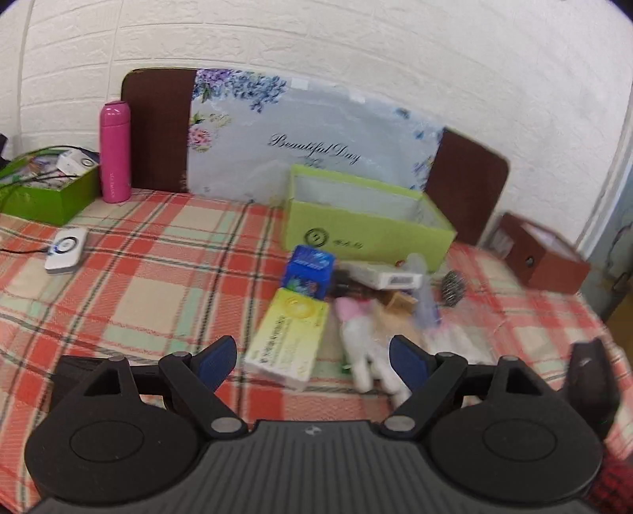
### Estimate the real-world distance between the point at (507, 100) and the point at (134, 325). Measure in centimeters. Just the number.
79.4

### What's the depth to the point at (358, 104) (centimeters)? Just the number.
47.3

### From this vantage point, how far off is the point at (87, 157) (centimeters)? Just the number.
45.5

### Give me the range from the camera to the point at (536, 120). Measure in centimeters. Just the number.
49.1

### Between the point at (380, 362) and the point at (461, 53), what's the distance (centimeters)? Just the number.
59.3

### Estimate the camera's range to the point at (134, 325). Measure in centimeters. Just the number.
27.9

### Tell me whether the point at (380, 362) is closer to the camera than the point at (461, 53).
yes

